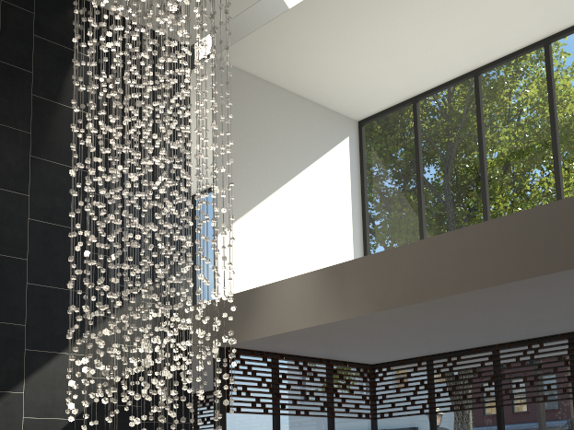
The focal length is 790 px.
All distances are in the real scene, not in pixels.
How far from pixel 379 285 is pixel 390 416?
3002 mm

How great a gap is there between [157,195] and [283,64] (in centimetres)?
308

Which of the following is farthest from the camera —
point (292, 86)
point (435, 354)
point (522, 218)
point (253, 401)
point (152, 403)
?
point (292, 86)

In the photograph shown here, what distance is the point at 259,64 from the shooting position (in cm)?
908

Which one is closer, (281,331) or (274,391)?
(281,331)

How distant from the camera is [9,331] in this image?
21.3 ft

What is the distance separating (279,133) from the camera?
9324 millimetres

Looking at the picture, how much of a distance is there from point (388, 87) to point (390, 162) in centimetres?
88

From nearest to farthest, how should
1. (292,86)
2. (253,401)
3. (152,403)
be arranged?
(152,403)
(253,401)
(292,86)

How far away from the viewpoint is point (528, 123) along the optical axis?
28.0ft

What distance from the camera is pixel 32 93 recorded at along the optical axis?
7276 millimetres

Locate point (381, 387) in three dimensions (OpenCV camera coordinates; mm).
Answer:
(1121, 2026, 9182)

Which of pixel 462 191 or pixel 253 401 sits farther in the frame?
pixel 462 191

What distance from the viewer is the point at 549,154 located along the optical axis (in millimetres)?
8258

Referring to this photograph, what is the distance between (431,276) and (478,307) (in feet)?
1.90

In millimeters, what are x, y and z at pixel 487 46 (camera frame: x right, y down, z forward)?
(2140, -1759, 8752)

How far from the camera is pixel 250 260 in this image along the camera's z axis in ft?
27.9

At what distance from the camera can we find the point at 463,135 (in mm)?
9134

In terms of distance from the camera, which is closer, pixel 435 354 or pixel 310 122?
pixel 435 354

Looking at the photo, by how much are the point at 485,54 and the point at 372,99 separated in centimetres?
151

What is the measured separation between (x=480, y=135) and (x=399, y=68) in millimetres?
1172

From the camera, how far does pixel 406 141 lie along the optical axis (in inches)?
384

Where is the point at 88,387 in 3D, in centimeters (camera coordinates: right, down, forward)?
(-171, 149, 682)
